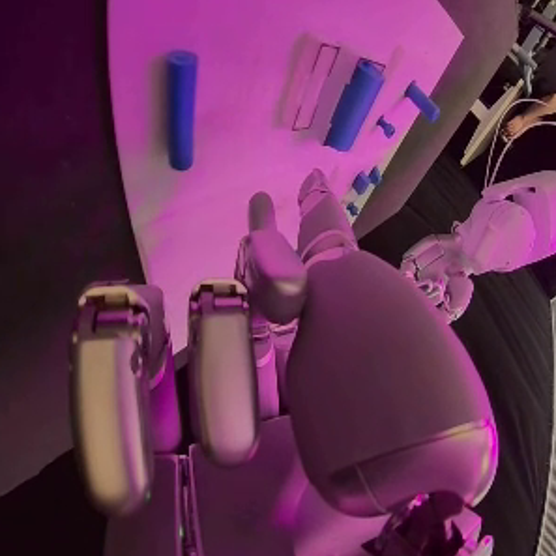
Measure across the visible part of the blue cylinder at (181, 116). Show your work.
Real size ~ 5.0 cm
Edges: (181, 51), (181, 169)
Apparent size = 169 - 51 = 118 px
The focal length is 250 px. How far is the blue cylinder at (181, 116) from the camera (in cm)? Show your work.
Depth = focal length * real size / apparent size = 250 * 5.0 / 118 = 10.6 cm
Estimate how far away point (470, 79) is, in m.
0.416
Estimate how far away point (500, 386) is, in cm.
119.1
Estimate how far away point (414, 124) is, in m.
0.376
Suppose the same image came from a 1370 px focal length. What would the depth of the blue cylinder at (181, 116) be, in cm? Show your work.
Depth = focal length * real size / apparent size = 1370 * 5.0 / 118 = 58.1 cm
